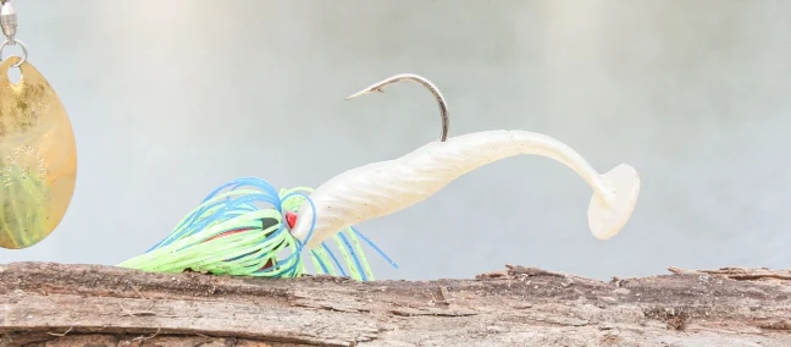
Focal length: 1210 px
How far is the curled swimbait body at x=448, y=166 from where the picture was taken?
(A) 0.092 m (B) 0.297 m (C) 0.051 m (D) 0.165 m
B
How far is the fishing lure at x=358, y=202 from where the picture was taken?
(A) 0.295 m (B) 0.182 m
A
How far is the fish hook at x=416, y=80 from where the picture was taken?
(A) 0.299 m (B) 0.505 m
A
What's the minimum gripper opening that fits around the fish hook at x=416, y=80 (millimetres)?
19 mm
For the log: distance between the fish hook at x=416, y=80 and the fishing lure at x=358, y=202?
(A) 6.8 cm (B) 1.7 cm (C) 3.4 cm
C
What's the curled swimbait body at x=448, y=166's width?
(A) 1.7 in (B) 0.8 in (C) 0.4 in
B
